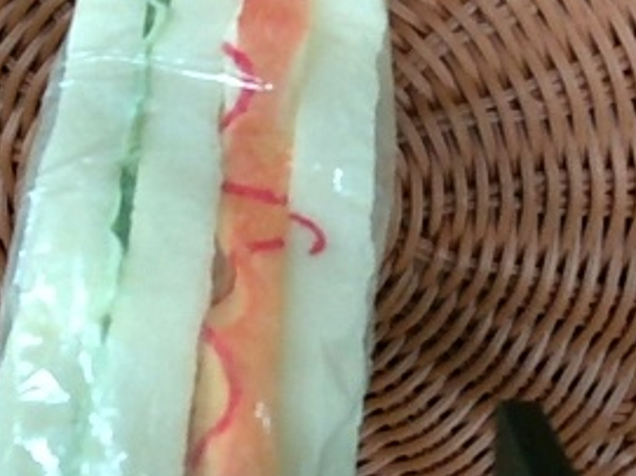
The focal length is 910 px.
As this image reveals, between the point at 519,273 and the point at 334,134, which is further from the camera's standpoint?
the point at 519,273

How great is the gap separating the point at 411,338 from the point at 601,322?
4.5 centimetres

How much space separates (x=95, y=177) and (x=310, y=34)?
0.128 ft

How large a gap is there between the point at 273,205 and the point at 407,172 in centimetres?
8.6

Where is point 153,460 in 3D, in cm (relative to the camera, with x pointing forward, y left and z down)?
(11.5, 2.0, 2.7)

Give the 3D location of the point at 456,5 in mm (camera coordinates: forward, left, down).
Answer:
(194, -30, -51)

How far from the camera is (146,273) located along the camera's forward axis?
0.404 feet

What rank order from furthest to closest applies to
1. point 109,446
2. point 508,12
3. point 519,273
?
point 519,273 > point 508,12 > point 109,446

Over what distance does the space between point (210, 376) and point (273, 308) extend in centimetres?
1.2

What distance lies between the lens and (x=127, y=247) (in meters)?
0.12

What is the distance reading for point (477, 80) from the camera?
20.1 centimetres

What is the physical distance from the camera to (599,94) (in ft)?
0.65

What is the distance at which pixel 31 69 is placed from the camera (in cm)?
20.6

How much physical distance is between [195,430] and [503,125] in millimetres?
114

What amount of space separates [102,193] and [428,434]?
5.15 inches

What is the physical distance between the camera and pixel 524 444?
13.6 cm

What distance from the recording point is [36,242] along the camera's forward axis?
12.7 cm

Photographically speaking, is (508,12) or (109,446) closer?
(109,446)

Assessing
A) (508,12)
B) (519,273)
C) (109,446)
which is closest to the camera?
(109,446)

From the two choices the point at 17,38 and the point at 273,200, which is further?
the point at 17,38

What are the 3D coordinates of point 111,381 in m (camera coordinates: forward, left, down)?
(0.118, 0.026, 0.018)

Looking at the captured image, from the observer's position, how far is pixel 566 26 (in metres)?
0.19

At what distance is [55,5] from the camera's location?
0.648 ft
